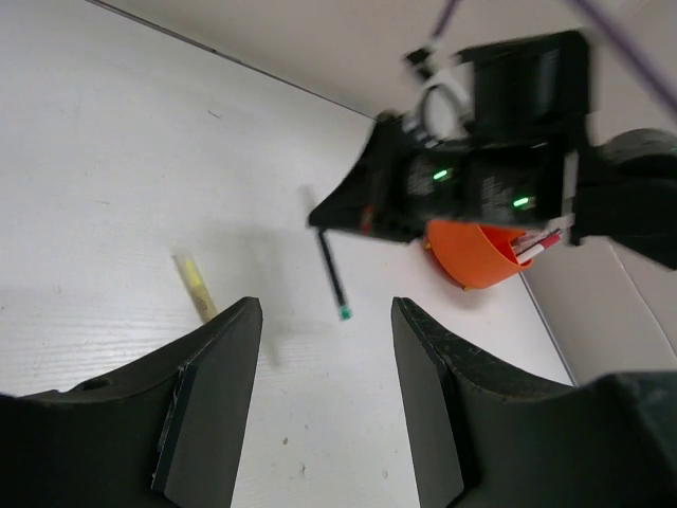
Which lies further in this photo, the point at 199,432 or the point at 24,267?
the point at 24,267

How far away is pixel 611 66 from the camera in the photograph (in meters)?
0.738

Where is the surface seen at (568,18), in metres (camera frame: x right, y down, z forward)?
(0.379, -0.402, 0.683)

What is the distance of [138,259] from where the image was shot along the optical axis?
0.344 meters

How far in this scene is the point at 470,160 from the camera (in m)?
0.281

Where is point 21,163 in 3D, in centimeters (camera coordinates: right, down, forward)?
(-25.5, -7.7, 32.6)

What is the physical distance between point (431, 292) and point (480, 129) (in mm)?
345

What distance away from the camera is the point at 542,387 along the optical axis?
6.3 centimetres

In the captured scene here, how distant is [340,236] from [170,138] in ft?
0.724

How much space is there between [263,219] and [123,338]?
0.197m

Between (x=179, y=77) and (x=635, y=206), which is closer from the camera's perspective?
(x=635, y=206)

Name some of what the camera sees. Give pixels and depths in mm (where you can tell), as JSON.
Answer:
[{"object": "round orange organiser", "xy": [471, 261], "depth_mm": 574}, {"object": "held pen", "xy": [332, 269]}, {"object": "yellow marker", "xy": [194, 286], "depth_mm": 362}]

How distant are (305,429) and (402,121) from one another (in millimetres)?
268

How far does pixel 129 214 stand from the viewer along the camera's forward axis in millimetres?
360

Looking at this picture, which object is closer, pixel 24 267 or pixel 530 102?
pixel 530 102

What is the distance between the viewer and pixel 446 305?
0.585 meters

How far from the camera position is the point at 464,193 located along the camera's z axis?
0.933ft

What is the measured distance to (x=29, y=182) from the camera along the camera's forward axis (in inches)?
12.68
